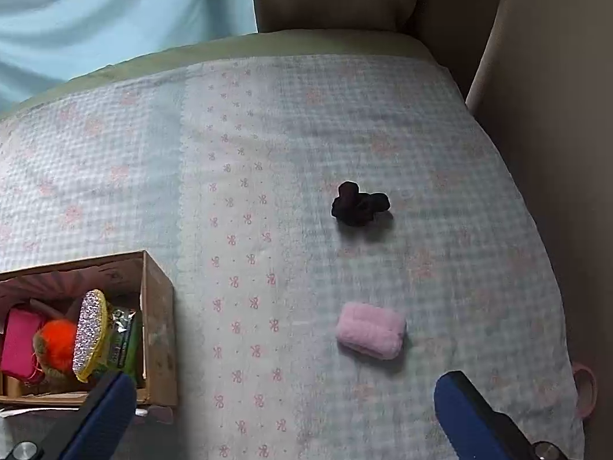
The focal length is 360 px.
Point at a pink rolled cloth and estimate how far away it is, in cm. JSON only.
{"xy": [370, 330], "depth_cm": 38.3}
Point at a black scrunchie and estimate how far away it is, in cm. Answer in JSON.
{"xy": [360, 204], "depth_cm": 44.2}
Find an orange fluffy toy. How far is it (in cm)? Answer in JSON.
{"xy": [59, 336], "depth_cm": 37.9}
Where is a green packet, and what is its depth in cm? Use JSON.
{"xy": [123, 347], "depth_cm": 38.8}
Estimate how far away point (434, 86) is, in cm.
57.1
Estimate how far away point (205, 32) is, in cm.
85.1
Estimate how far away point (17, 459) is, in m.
0.060
